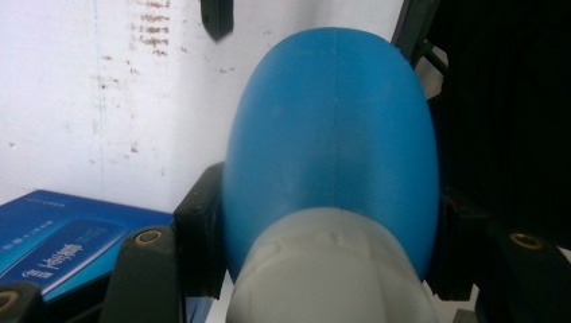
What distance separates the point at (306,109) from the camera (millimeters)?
74 mm
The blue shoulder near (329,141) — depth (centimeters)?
7.1 cm
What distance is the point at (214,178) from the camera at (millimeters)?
92 mm
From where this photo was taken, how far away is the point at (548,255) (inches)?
2.5 in
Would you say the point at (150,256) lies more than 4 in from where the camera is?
No
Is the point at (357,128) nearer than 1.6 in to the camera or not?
No
